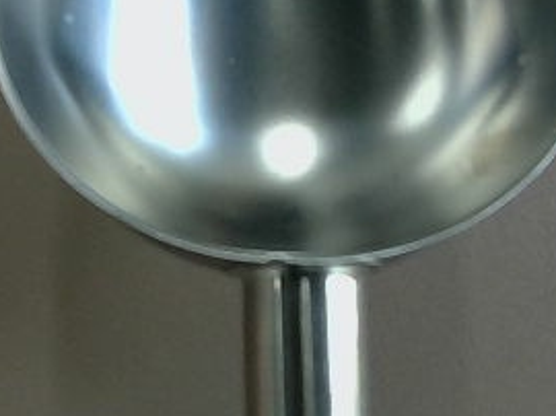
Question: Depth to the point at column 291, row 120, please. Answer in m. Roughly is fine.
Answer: 0.16 m

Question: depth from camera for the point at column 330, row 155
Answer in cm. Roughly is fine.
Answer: 15 cm

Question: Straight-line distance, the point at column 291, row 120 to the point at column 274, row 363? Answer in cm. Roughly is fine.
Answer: 5 cm

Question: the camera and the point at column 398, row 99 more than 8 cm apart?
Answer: yep

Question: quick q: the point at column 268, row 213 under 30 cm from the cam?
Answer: yep

